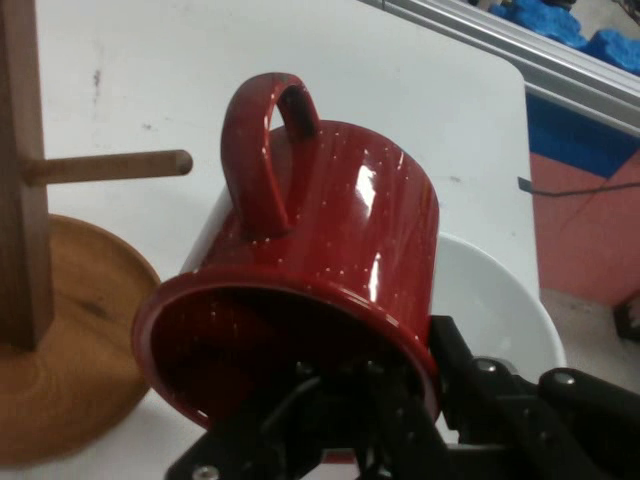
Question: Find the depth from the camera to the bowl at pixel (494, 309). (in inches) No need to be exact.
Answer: 16 in

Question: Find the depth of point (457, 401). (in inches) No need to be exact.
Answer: 5 in

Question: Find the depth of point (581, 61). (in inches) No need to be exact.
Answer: 36 in

